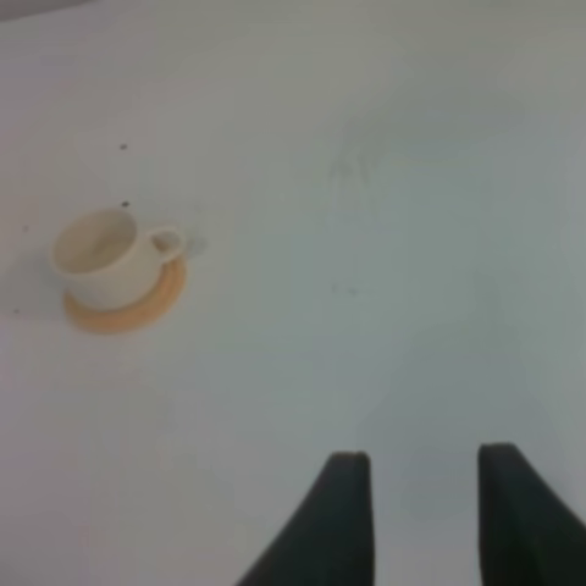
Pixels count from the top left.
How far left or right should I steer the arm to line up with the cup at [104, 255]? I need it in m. Estimate: 0.175 metres left.
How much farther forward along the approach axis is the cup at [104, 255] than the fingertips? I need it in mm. About 353 millimetres along the axis.
